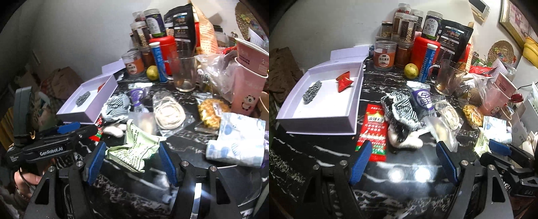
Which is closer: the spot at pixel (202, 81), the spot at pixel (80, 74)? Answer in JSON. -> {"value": "spot at pixel (202, 81)"}
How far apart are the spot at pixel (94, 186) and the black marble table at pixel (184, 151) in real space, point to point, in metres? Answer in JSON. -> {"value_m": 0.204}
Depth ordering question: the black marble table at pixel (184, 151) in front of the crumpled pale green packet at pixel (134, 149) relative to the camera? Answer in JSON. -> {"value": false}
